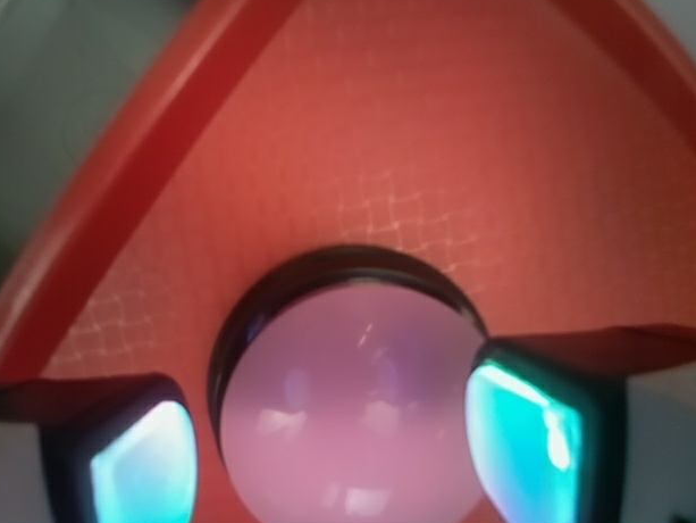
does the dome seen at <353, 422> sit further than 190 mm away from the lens nope
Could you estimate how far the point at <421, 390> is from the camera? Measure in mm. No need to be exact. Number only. 91
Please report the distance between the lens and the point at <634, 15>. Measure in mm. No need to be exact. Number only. 120
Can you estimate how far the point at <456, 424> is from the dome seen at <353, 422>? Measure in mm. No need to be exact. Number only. 26
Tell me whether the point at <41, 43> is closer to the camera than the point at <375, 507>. nope
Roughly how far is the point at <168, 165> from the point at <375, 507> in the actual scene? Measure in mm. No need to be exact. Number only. 111
